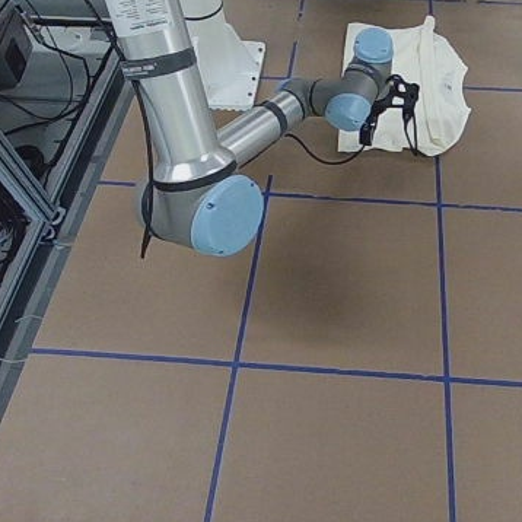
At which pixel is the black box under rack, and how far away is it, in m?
(0, 64), 2.414 m
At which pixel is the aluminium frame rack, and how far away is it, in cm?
(12, 95), 245.2 cm
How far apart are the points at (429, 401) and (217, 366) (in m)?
0.398
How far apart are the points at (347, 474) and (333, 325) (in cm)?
26.8
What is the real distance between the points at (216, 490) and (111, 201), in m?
0.667
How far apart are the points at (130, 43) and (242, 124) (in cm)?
33.7
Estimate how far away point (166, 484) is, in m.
0.902
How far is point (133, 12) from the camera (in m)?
0.627
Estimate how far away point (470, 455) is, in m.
0.930
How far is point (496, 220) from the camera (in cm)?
121.0
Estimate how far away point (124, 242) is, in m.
1.148
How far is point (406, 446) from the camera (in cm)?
93.6
